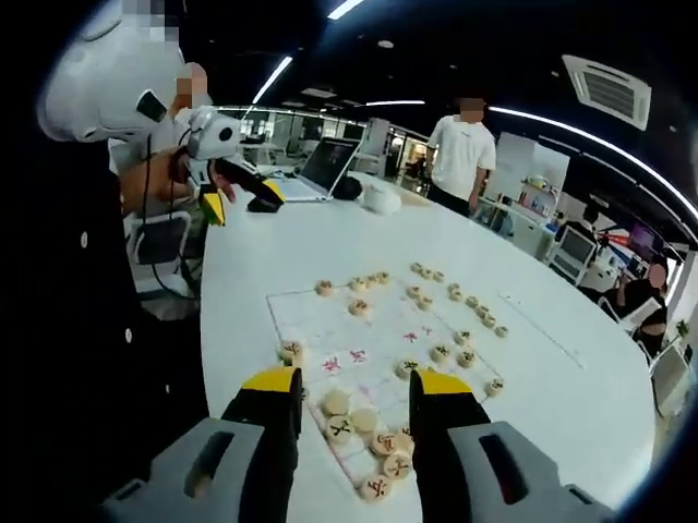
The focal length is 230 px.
Could you tell me how far apart the point at column 464, row 163 and the point at column 513, row 172 really are? [feet] Roughly is fine. Leave out the unit.
12

Find the depth of the point at column 465, row 173. [feet] Roughly is fine. Leave out the unit.
4

Which lies at the greater depth: the point at column 464, row 163 or the point at column 171, row 172?
point at column 464, row 163

Along the viewing direction, how far away is the point at column 513, row 172? [feet] Roughly is fine. Leave out the unit.
12

What depth would a depth sensor at the camera report for the point at column 252, row 125? [feet] Roughly is fine. Leave out the unit.
17

The point at column 513, row 267 — depth? [feet] Roughly is fine. Leave out the unit.
2

What's the 3D distance the point at column 171, row 172 to the point at column 252, row 125? [feet] Roughly is fine. Leave out the unit.
21

